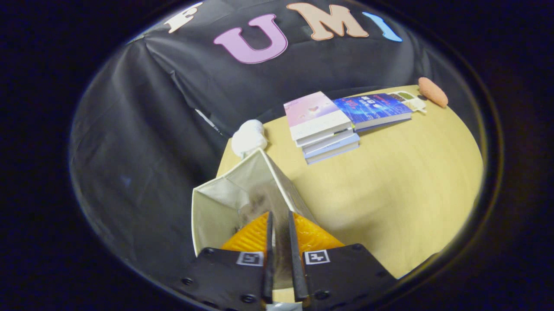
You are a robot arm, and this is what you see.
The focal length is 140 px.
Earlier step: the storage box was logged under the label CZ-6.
From the camera, how far is the table at (389, 194)? I need it in millimeters. The range from the camera to the table at (389, 194) is 245 mm.
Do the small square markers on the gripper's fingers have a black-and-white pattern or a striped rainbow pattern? black-and-white
does the point at (176, 145) sit further than 940 mm away from the lens
Reply YES or NO. NO.
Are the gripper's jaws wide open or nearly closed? nearly closed
Let me know the depth of the open storage box at (225, 194). I need it in millimeters. In this image, the depth of the open storage box at (225, 194) is roughly 292 mm.
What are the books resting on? a light wooden table
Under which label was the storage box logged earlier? The storage box was logged under the label CZ-6.
What's the depth of the point at (347, 128) in this frame? I need it in millimeters. The camera is separated from the point at (347, 128) by 331 mm.
